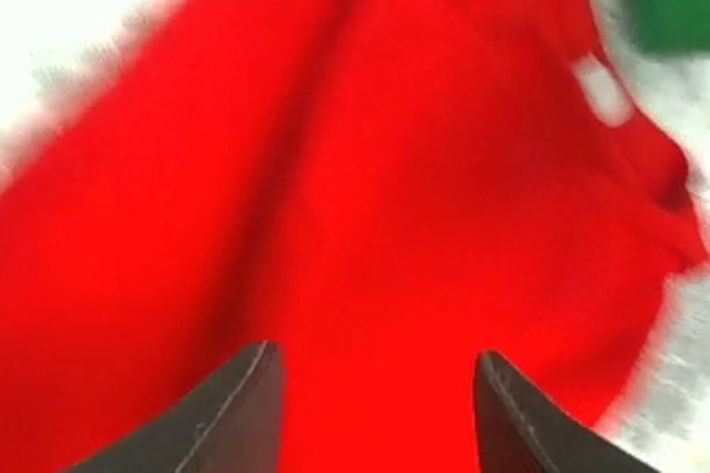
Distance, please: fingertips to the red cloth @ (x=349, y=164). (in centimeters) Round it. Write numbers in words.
fourteen centimetres
